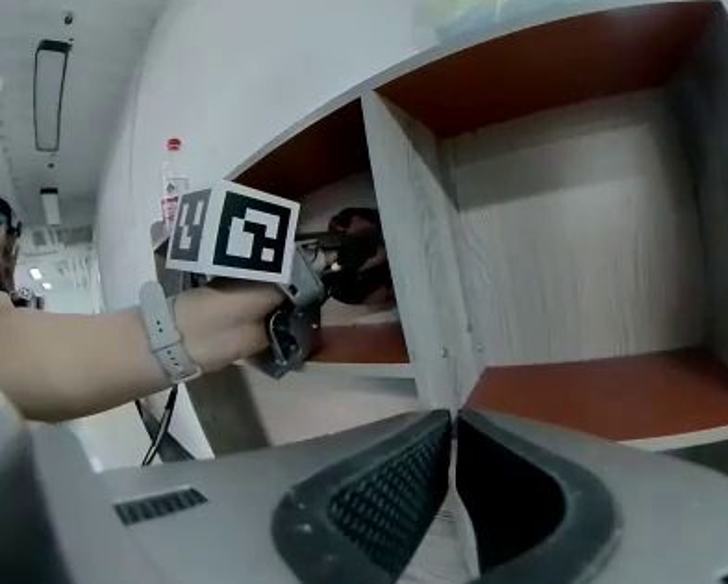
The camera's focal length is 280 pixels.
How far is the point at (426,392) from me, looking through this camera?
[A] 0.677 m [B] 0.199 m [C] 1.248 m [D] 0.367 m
B
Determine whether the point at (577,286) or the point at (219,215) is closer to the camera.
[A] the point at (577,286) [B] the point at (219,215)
B
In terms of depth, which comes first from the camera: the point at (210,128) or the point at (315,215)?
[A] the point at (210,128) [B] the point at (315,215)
B
